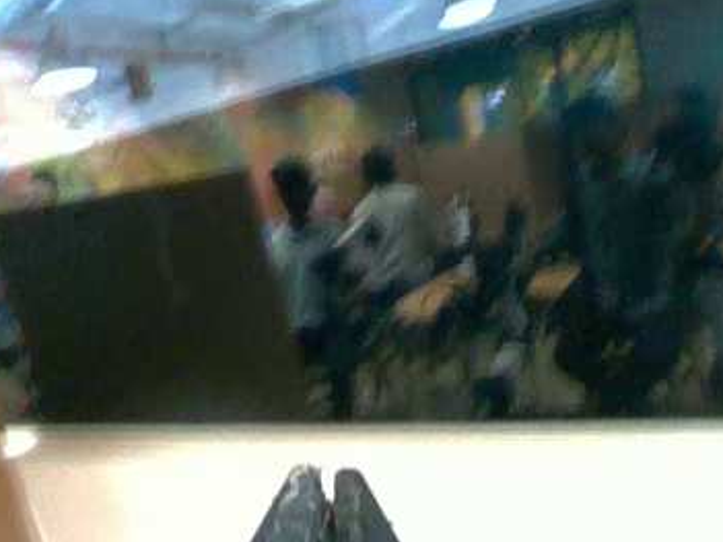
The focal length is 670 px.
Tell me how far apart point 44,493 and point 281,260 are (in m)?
0.615

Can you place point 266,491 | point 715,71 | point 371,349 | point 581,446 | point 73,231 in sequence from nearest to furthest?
1. point 715,71
2. point 581,446
3. point 371,349
4. point 266,491
5. point 73,231

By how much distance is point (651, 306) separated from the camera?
68.9cm

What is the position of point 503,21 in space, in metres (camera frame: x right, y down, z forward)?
(0.145, -0.256, 0.684)

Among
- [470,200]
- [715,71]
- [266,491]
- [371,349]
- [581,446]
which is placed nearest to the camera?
[715,71]

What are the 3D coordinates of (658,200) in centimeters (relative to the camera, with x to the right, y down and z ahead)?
(29.2, -6.9, 66.9)

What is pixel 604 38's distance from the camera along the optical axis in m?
0.654

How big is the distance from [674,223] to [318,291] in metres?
0.415

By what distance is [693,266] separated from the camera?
26.26 inches

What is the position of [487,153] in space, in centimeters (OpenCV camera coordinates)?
(13.6, -12.8, 73.1)

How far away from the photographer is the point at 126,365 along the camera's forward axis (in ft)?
3.344

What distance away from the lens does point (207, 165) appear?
88.8 cm

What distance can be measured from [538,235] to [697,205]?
0.154 metres

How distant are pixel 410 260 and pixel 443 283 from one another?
0.155 ft

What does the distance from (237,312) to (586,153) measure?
491 millimetres

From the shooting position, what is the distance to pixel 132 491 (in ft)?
3.287

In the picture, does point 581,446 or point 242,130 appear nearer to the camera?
point 581,446

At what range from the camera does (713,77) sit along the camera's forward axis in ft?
2.048

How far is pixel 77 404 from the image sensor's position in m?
1.078

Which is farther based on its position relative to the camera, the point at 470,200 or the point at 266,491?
the point at 266,491

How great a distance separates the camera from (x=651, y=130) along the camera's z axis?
2.156 ft

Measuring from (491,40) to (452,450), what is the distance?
17.67 inches

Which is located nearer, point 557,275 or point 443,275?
point 557,275
